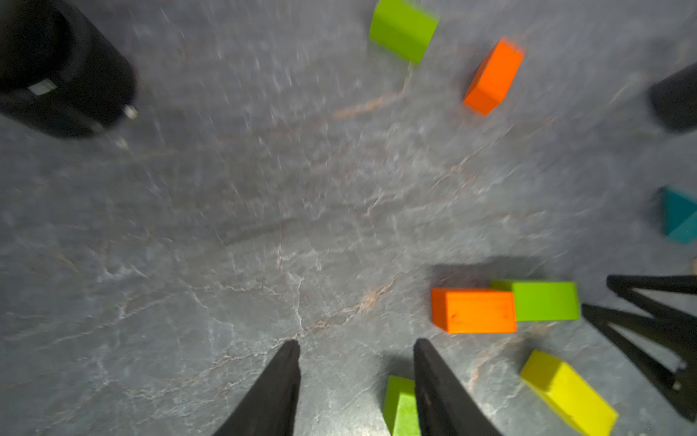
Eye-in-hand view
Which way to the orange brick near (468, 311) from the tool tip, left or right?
right

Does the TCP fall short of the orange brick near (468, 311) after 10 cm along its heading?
no

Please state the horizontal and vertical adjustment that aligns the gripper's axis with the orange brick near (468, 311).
9.3 cm to the right, 6.4 cm down

